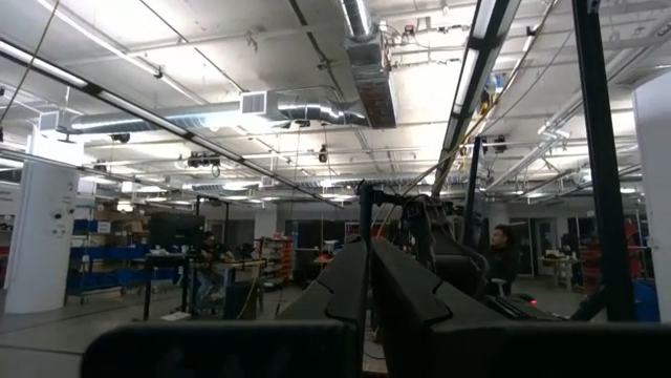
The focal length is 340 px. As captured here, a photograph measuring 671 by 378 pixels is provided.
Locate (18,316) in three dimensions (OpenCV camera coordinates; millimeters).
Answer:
(-4634, 1792, 4868)

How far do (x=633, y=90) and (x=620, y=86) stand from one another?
0.628 feet

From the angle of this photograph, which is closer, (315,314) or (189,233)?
(315,314)

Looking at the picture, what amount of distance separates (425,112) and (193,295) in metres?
4.429

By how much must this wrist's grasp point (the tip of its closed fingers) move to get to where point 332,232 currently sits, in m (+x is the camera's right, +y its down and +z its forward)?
(-0.115, 0.700, 6.010)

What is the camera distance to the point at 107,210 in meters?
5.858

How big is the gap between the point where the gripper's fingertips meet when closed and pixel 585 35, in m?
0.953

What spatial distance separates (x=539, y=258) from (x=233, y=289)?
477.5 centimetres

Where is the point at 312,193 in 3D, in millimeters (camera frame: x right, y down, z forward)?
(-470, 22, 6212)

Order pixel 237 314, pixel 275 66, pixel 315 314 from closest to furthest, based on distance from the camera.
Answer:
pixel 315 314
pixel 275 66
pixel 237 314

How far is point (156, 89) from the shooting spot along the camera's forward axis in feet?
13.674

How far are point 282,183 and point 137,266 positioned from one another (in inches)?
110.68

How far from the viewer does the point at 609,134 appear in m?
0.707

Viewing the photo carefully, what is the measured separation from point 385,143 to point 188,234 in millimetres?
3407

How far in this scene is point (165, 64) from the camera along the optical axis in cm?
368.8

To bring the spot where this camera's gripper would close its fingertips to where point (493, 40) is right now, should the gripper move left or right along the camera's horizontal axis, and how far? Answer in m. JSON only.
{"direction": "right", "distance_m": 1.127}

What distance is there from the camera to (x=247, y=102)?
3.936m

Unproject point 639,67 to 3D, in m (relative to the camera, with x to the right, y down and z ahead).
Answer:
(3.044, -1.263, 3.406)

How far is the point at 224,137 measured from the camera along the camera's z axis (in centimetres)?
544.4

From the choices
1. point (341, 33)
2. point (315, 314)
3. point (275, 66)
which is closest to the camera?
point (315, 314)

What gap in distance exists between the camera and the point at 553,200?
217.56 inches

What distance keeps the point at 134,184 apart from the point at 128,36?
11.918ft

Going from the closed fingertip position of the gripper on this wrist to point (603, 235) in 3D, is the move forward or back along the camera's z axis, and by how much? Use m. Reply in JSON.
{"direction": "forward", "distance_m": 0.562}

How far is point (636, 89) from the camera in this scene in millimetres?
3711

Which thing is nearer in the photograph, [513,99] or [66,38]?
[66,38]

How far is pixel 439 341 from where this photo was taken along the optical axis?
53 millimetres

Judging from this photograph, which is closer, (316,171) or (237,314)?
(237,314)
